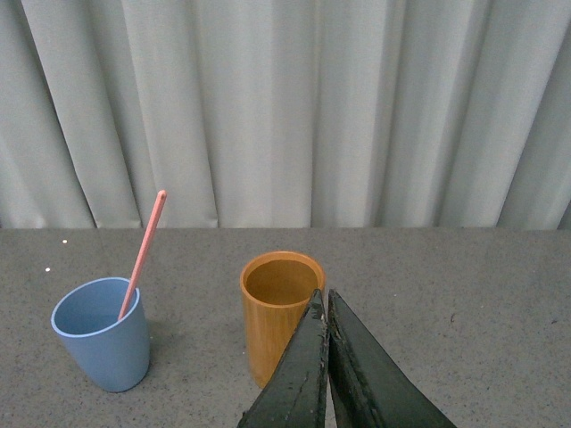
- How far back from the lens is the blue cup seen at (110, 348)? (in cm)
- roughly 33.3 cm
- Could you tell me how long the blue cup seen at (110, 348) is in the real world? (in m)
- roughly 0.119 m
